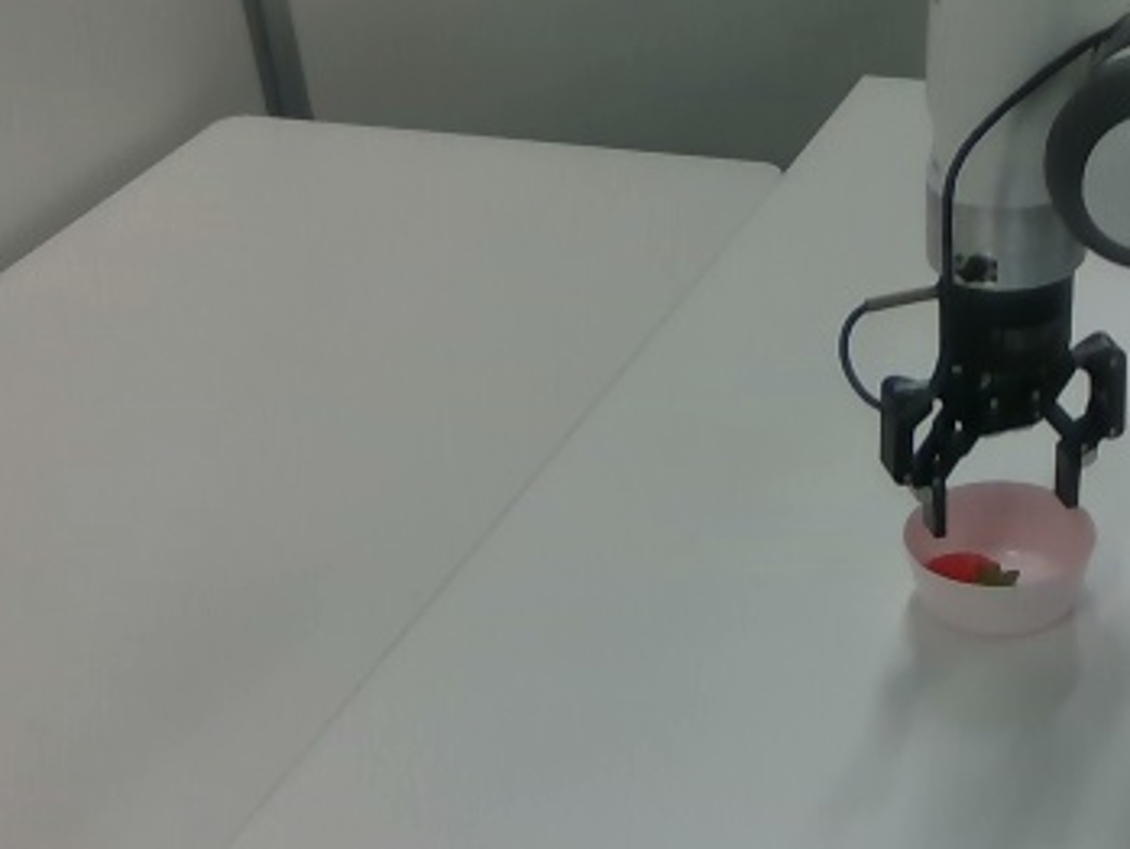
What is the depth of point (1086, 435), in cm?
115.2
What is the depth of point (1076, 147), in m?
0.911
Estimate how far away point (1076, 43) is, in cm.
97.5
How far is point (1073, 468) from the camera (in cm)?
116.5
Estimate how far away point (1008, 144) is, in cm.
100.0
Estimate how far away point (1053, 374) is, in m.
1.122
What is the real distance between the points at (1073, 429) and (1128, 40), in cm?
26.8
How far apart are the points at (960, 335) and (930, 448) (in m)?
0.088
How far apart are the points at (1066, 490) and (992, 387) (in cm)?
10.0
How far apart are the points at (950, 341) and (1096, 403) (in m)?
0.121
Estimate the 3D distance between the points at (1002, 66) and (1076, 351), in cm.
20.7
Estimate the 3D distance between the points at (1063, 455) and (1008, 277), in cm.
16.3
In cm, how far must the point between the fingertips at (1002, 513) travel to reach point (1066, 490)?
4.1
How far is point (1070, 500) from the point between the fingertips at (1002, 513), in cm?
4.1
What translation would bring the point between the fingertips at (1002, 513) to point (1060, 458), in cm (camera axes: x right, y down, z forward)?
3.4, -3.3, -0.5
